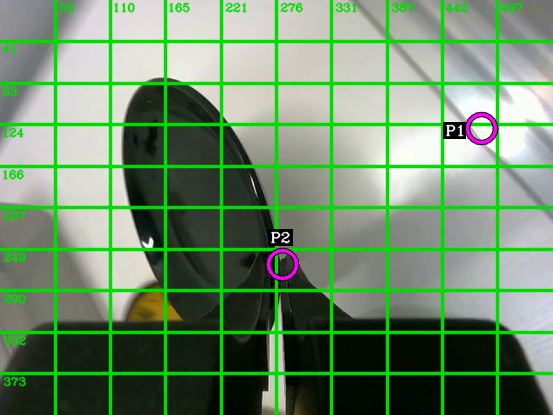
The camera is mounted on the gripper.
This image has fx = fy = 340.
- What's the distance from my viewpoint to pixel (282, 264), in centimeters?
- 13 centimetres
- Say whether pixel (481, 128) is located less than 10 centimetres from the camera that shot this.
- No
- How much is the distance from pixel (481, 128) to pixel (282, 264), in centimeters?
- 19 centimetres
